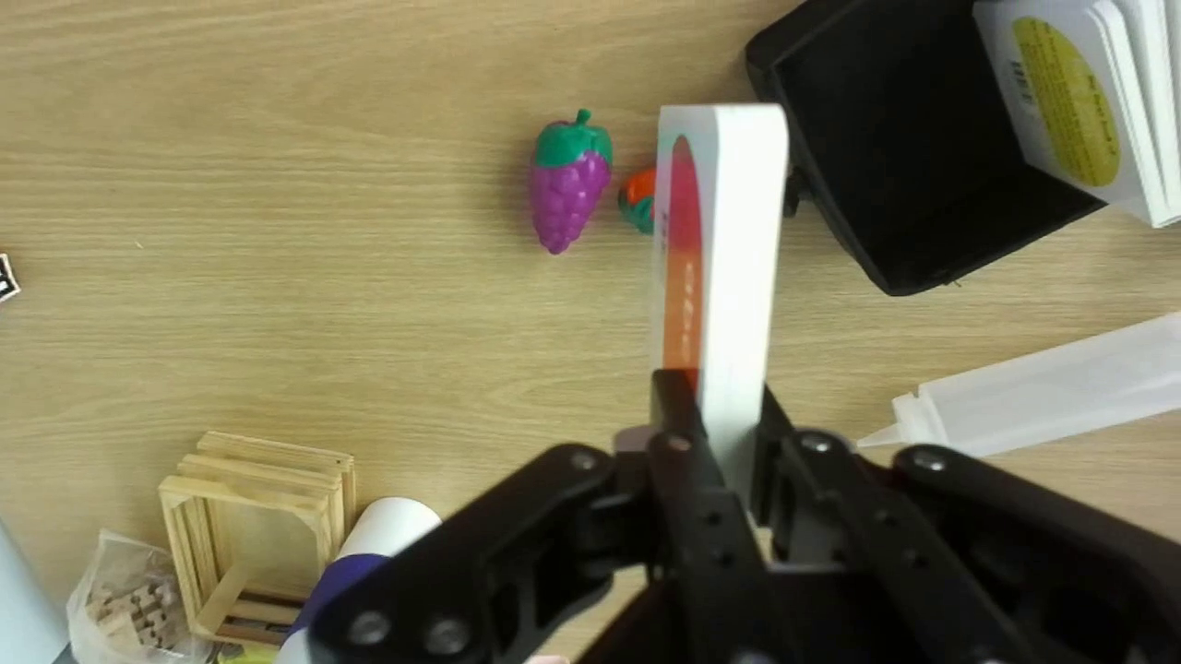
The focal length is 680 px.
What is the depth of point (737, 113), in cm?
12.7
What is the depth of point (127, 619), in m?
0.576
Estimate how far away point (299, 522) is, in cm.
54.8
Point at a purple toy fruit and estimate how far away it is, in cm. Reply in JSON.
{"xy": [572, 155], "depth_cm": 33.7}
